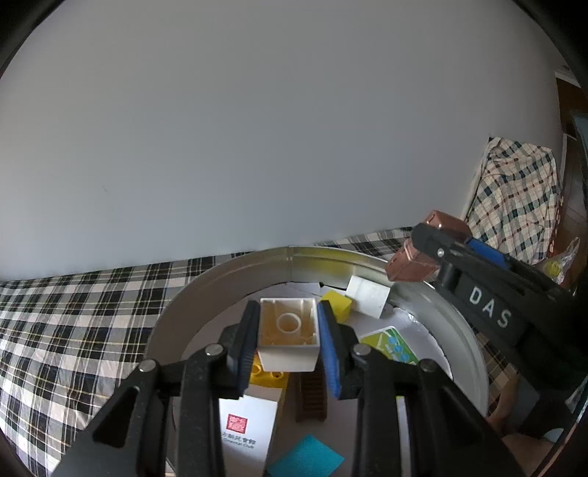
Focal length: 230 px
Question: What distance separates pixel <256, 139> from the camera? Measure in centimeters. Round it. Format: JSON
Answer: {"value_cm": 28}

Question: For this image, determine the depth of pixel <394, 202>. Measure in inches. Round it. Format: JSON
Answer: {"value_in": 16}

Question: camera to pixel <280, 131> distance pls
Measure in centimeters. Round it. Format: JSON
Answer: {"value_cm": 28}

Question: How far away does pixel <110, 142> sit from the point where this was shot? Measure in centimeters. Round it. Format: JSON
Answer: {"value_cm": 21}

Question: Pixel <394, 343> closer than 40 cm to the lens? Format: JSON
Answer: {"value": true}

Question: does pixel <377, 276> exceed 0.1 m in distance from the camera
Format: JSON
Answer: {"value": true}

